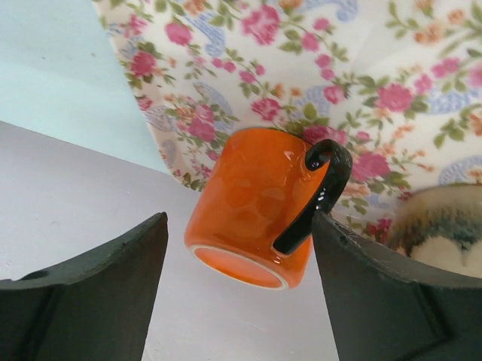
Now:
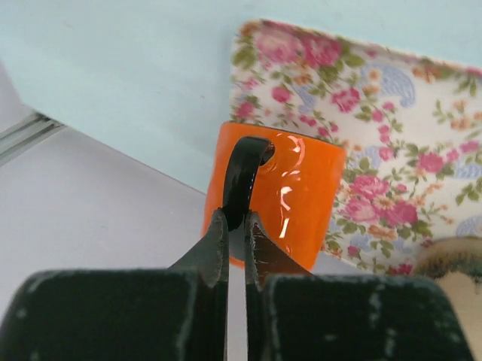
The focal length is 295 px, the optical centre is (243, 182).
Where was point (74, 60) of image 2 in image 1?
out of view
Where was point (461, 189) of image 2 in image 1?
[439, 127]
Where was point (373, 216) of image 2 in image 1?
hidden
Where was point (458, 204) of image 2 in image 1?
[437, 147]
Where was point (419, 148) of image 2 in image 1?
[376, 80]
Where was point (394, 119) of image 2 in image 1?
[333, 43]
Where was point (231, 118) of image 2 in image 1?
[129, 79]
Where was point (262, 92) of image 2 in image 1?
[154, 34]
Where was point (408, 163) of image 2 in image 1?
[365, 103]
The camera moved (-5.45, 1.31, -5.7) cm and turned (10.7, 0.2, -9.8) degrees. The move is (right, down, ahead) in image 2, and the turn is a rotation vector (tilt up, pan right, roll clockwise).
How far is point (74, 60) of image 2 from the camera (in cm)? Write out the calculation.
Same point in image 1: out of view, so can't triangulate
Estimated depth ≈ 32.9 cm
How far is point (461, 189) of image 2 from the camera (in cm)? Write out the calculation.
Same point in image 1: (439, 127)
Lens distortion: small
With the camera's turn undone = (439, 127) rotated by (-10.7, -0.2, 9.8) degrees = (438, 216)
Shift in y = 216 - 189 = 27 px
Pixels from centre = 216 - 182 = 34 px
Depth = (focal length × move down - pixels from centre × move ahead) / shift = (295 × 1.31 - 34 × (-5.7)) / 27 = (386.45 - (-193.8)) / 27 = 580.25 / 27 = 21.5 cm
